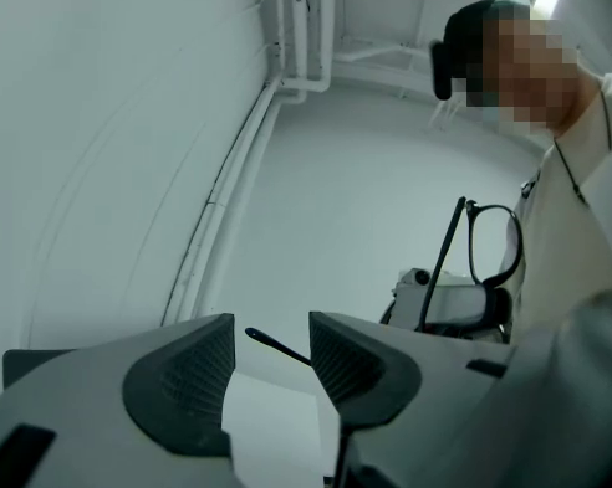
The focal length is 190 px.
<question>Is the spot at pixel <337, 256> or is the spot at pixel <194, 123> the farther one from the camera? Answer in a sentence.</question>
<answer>Of the two, the spot at pixel <337, 256> and the spot at pixel <194, 123>, the farther is the spot at pixel <337, 256>.</answer>
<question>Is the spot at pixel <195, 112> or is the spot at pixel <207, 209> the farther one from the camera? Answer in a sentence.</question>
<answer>Of the two, the spot at pixel <195, 112> and the spot at pixel <207, 209>, the farther is the spot at pixel <207, 209>.</answer>
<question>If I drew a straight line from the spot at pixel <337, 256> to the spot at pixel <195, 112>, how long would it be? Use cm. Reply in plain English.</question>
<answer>Straight-line distance, the spot at pixel <337, 256> to the spot at pixel <195, 112>: 96.5 centimetres.</answer>
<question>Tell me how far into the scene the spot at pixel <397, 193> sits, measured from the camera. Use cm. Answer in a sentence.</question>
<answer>From the look of it, the spot at pixel <397, 193> is 115.8 centimetres from the camera.</answer>
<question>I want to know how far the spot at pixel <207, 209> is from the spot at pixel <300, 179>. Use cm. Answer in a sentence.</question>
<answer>The real-world distance between the spot at pixel <207, 209> and the spot at pixel <300, 179> is approximately 61.7 centimetres.</answer>
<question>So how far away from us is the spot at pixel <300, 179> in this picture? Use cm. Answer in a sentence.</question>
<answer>From the lens, the spot at pixel <300, 179> is about 115.4 centimetres away.</answer>
